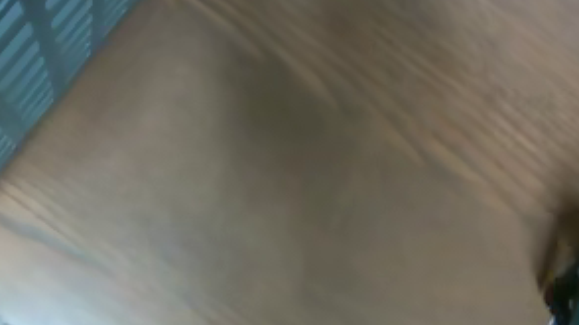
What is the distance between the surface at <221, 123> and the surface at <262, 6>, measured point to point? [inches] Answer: 3.7 inches
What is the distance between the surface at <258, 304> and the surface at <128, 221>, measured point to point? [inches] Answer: 4.2 inches
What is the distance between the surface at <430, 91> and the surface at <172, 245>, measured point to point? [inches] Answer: 8.8 inches
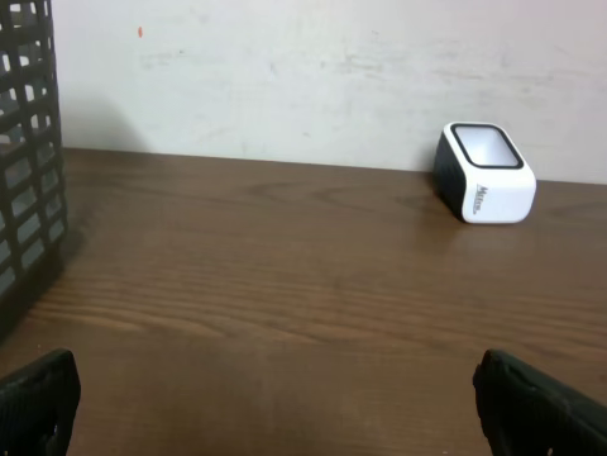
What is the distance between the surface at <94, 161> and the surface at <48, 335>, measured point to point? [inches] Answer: 13.4 inches
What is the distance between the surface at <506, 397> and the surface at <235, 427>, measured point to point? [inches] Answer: 8.5 inches
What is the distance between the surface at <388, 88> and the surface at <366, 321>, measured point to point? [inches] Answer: 13.7 inches
